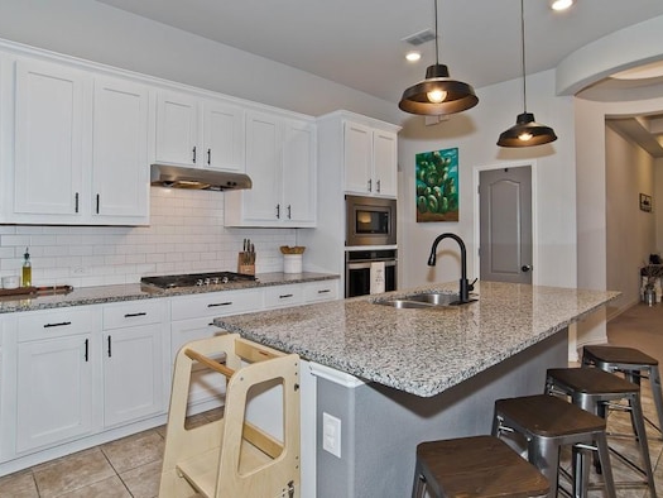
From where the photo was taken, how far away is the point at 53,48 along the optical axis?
3.08 m

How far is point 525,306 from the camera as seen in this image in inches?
92.3

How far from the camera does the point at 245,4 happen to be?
336 cm

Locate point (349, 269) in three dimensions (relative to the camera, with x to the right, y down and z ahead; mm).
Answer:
(174, 207, 4229)

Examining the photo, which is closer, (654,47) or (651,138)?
(654,47)

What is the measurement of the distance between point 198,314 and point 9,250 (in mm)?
1306

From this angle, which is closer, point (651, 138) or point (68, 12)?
point (68, 12)

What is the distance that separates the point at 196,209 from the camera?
3864 millimetres

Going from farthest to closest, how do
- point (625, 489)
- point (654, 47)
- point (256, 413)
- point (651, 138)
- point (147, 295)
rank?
point (651, 138)
point (654, 47)
point (147, 295)
point (625, 489)
point (256, 413)

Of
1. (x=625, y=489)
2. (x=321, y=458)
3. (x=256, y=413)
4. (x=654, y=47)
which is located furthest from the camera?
(x=654, y=47)

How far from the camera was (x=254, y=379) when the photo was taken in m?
1.40

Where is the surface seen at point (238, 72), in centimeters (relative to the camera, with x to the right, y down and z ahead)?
(-90, -170, 416)

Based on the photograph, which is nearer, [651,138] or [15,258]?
[15,258]

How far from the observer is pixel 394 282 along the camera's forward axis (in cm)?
469

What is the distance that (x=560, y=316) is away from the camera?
6.64 ft

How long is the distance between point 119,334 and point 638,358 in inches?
124

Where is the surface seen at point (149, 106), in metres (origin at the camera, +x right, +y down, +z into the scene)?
(-1.36, -1.06, 3.22)

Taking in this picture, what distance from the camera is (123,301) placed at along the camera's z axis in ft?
9.29

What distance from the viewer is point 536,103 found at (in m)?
4.78

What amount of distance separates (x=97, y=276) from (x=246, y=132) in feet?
5.56

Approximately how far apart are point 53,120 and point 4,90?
0.29 meters

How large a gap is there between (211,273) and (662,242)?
32.1 ft

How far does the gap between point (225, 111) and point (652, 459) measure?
12.7ft
